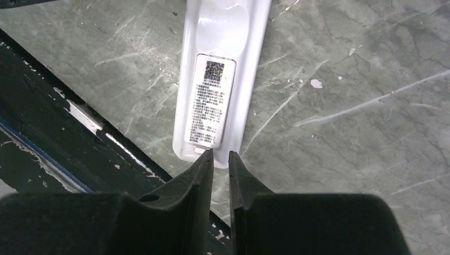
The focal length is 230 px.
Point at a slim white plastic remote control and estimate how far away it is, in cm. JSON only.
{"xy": [225, 23], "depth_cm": 13.0}
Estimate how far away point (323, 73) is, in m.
0.15
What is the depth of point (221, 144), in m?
0.15
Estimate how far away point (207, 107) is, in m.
0.14
